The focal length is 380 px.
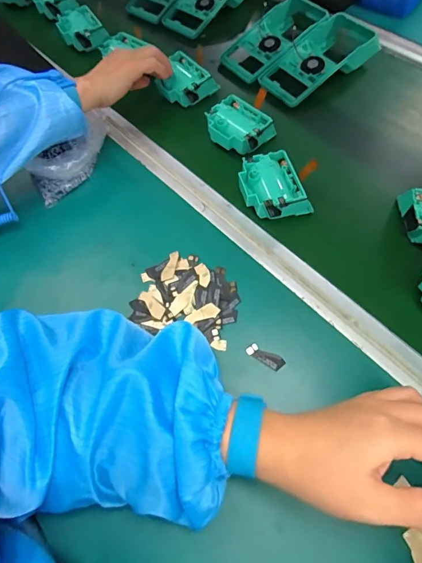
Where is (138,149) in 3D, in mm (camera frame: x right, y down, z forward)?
(-103, -187, 509)

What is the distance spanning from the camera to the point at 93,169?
48.1 centimetres

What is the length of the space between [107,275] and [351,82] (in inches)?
18.54

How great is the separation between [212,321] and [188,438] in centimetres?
13.7

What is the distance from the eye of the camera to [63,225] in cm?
45.9

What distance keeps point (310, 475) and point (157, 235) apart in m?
0.28

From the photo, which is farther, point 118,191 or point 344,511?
point 118,191

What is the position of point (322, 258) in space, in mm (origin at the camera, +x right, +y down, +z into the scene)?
(127, -31, 450)

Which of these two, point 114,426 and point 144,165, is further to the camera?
point 144,165

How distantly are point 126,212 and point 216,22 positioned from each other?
1.458 feet

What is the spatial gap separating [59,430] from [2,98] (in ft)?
1.10

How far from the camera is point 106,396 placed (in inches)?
11.25

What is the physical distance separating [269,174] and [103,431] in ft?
1.03

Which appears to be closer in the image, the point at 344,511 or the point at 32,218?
the point at 344,511

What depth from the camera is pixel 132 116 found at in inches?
21.74

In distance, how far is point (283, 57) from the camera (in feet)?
1.83

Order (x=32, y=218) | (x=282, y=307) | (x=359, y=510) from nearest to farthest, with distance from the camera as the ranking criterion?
(x=359, y=510), (x=282, y=307), (x=32, y=218)

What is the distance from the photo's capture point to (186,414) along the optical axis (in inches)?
11.40

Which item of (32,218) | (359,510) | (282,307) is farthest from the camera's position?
(32,218)

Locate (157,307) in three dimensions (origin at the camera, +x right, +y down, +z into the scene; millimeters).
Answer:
(-57, 23, 405)

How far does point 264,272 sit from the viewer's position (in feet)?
1.40

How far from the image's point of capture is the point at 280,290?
0.42 metres

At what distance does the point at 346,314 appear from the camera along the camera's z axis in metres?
0.41
